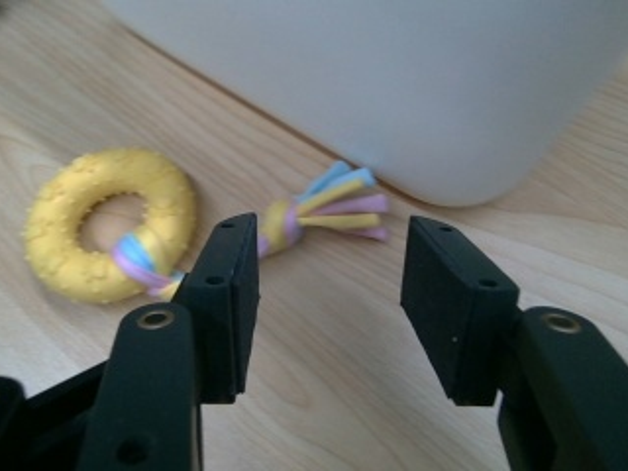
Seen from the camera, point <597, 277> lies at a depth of 170 mm.
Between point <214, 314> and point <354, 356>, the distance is 95 mm.
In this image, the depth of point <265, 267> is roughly 174 mm.
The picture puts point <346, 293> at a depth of 169 mm.
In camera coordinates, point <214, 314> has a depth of 75 mm.
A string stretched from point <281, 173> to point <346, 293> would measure 63 mm.
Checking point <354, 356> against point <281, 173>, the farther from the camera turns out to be point <281, 173>.
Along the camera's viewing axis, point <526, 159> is 157 mm out.
